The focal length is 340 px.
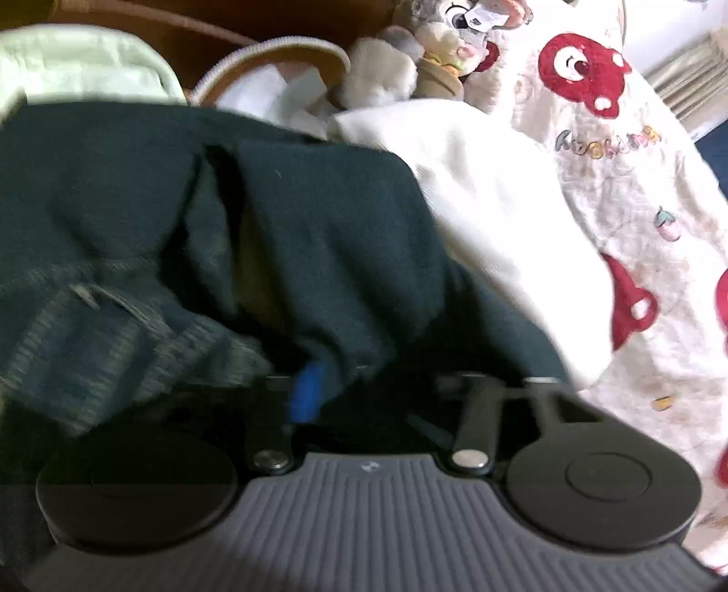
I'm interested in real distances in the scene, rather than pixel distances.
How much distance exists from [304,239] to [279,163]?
0.135 feet

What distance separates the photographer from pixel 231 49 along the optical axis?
0.260 metres

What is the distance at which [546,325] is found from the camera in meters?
0.183

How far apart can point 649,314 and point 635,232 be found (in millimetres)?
153

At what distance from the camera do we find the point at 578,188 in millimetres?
537

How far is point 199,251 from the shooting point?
0.483ft

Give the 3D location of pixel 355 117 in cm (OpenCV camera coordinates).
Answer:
(-1.0, -12.0, 23.0)

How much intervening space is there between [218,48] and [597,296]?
0.405m

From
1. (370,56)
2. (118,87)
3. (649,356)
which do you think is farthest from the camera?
(649,356)

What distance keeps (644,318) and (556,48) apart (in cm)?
58.6

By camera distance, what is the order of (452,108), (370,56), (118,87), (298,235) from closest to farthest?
(298,235)
(118,87)
(452,108)
(370,56)

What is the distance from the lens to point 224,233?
0.155 metres

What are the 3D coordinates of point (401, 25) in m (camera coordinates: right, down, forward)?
(0.055, -0.432, 0.458)

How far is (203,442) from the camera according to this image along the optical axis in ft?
0.205

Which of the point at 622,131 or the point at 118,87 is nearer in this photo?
the point at 118,87

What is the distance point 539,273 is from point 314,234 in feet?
0.466

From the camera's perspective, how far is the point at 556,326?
0.184m

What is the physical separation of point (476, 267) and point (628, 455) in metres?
0.156

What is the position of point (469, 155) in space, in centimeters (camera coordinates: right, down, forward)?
(7.7, -9.5, 24.1)

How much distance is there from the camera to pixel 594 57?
0.496 metres

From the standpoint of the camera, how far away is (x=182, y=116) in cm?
17.4

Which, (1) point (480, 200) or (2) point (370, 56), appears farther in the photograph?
(2) point (370, 56)

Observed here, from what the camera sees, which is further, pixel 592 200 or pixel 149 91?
pixel 592 200
